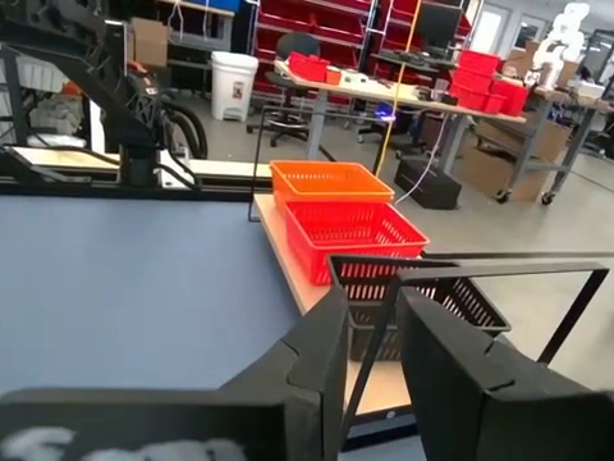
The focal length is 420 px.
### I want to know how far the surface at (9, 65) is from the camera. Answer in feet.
~6.9ft

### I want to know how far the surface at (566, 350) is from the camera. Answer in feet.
~5.9ft

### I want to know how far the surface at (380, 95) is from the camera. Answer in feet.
~8.0ft

